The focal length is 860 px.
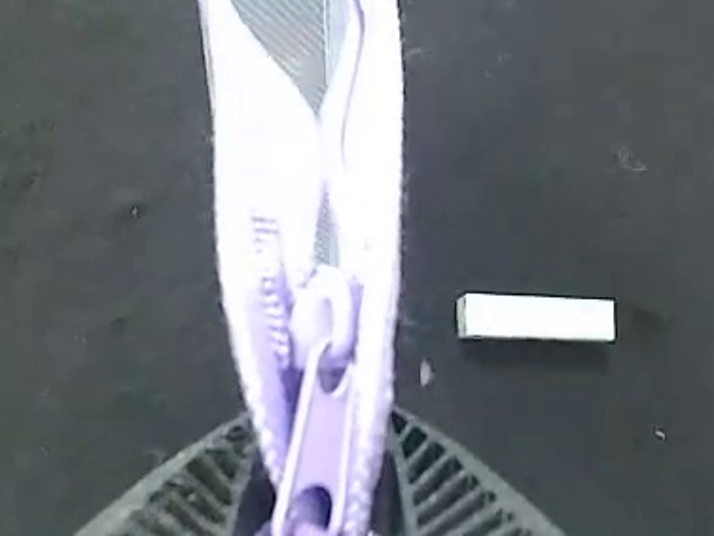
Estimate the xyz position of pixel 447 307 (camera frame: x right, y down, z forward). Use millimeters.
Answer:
(36, 16, 338)

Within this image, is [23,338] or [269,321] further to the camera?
[23,338]

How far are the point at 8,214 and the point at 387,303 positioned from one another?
0.25 m

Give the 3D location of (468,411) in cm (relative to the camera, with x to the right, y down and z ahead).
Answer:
(4.3, 5.6, 33.0)

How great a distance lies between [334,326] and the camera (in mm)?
118

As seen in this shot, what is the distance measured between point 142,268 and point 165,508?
0.23 m

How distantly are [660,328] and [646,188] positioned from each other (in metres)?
0.06

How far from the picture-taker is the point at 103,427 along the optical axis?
315 mm

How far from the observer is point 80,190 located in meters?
0.33

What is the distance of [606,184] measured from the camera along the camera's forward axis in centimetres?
35.7

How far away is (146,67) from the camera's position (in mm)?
348

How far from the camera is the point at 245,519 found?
0.11 meters

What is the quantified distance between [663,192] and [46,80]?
254mm

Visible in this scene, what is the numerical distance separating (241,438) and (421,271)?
0.22m

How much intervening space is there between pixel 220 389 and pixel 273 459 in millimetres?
211

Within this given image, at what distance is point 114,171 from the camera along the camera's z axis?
337 mm

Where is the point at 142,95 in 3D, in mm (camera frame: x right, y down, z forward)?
(-85, -68, 345)

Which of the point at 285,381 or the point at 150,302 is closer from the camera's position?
the point at 285,381

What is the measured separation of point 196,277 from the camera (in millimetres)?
331

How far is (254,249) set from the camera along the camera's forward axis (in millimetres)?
119

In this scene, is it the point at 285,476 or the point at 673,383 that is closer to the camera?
the point at 285,476
